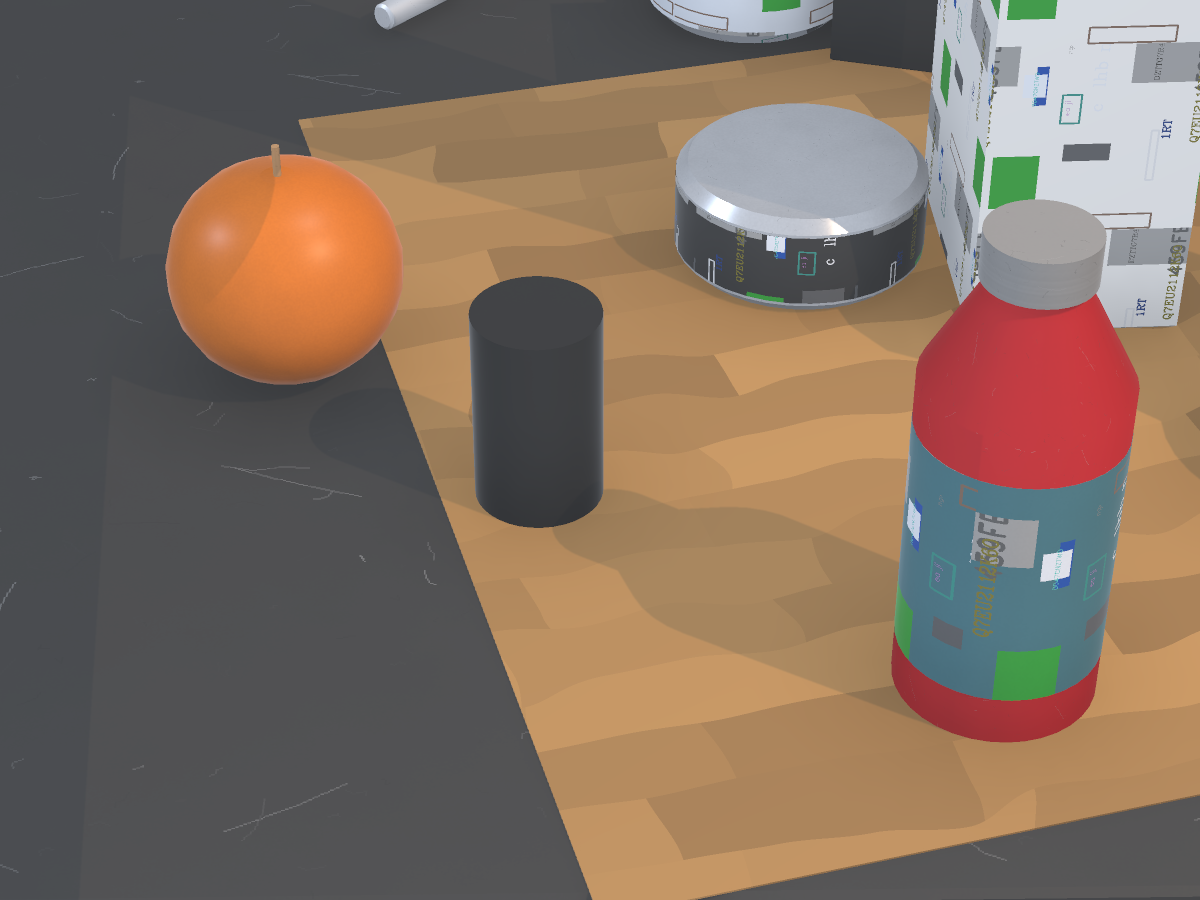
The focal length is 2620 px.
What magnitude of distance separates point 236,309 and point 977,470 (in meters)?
0.253

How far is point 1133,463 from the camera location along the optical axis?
2.625ft

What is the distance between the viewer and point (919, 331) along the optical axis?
33.80 inches

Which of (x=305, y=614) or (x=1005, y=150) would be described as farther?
(x=1005, y=150)

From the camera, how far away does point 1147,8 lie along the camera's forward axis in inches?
31.11

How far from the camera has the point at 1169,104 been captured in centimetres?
81.0

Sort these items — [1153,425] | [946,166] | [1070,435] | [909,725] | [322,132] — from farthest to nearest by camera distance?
[322,132]
[946,166]
[1153,425]
[909,725]
[1070,435]

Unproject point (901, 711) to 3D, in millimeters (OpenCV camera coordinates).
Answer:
(82, 71, 710)

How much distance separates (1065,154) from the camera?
0.819 meters

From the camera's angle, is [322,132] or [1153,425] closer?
[1153,425]

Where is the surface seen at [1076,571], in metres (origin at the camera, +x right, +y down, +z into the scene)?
(0.122, 0.031, 0.669)

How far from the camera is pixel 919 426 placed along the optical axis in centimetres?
66.5

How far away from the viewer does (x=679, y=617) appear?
2.434 feet

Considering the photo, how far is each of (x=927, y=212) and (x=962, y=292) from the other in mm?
63

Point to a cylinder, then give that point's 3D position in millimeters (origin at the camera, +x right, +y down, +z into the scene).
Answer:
(537, 400), at (-18, -14, 748)

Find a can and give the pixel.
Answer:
(800, 206)

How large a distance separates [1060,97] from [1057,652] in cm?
20.4

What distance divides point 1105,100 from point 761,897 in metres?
0.291

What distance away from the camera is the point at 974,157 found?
836 millimetres
